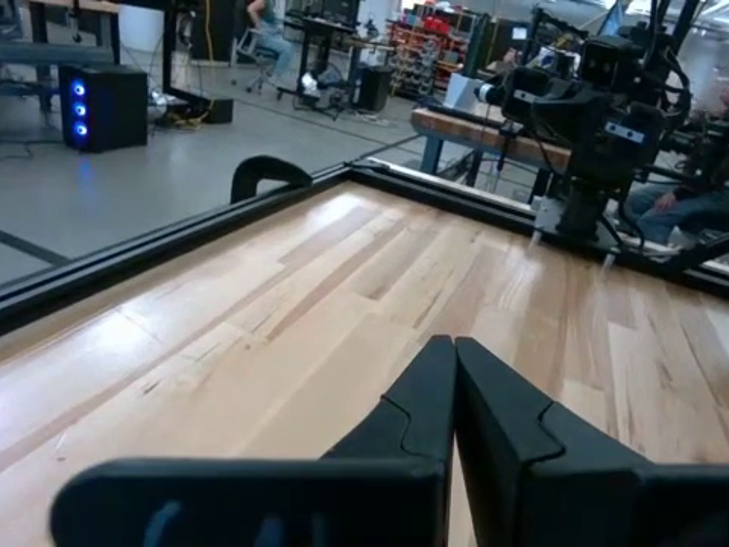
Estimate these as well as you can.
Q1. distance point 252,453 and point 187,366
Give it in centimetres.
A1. 8.9 centimetres

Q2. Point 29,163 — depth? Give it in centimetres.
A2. 298.6 centimetres

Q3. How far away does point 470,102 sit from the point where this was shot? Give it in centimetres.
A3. 197.3 centimetres

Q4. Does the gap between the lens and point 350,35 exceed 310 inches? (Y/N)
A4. N

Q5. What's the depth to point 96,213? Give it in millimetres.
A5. 2559 millimetres

